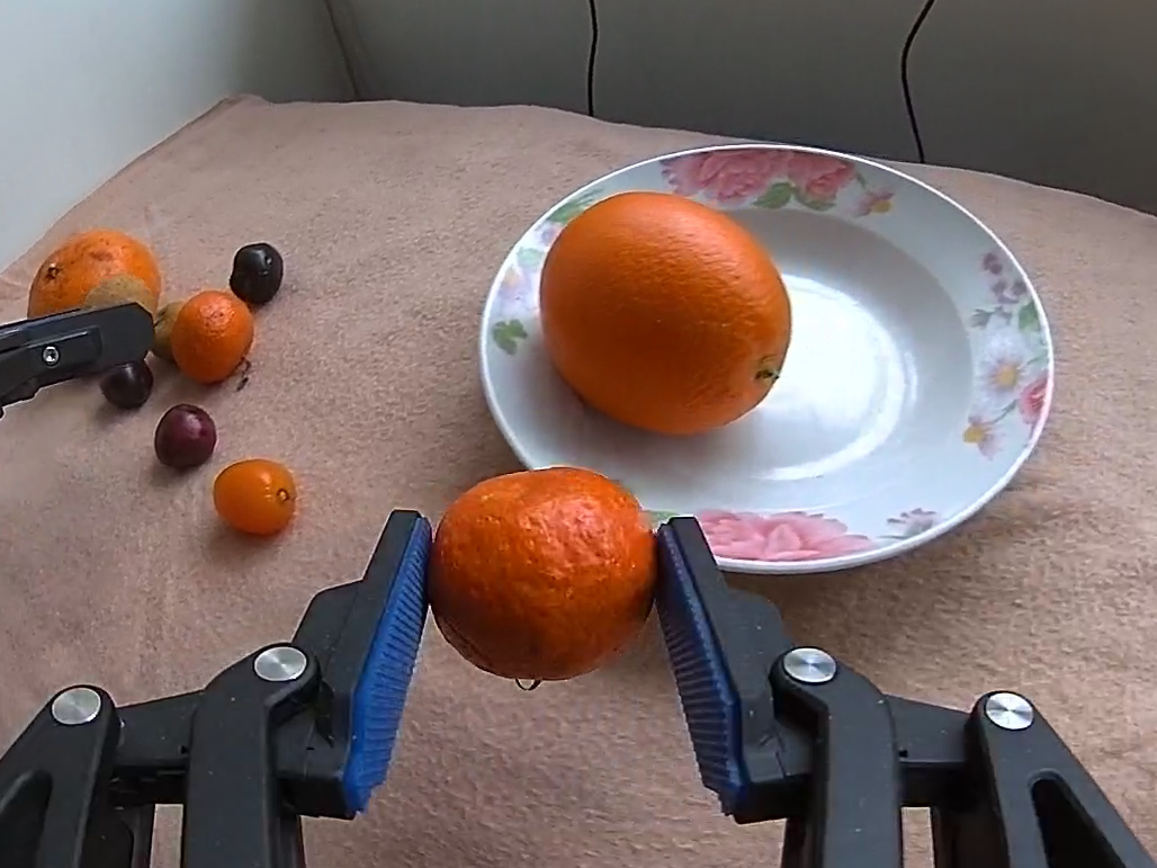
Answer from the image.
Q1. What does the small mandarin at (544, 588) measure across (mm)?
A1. 38 mm.

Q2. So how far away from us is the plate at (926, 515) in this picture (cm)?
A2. 14.4 cm.

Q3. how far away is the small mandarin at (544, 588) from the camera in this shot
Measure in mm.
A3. 99 mm.

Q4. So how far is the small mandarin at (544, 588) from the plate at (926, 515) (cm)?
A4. 10.2 cm.

